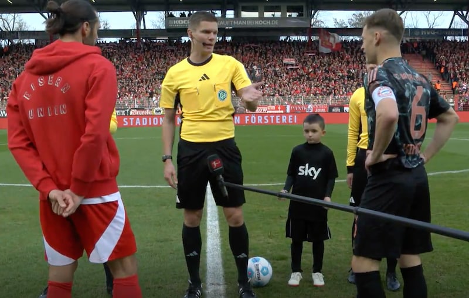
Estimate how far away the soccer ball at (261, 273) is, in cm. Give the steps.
Opposite edges: (259, 256), (259, 287)
Physical span ≈ 27.3 cm
Span in pixels = 287 - 256 = 31 px
Focal length ≈ 530 px
Depth = focal length · physical span / span in pixels = 530 · 27.3 / 31 = 466.7 cm
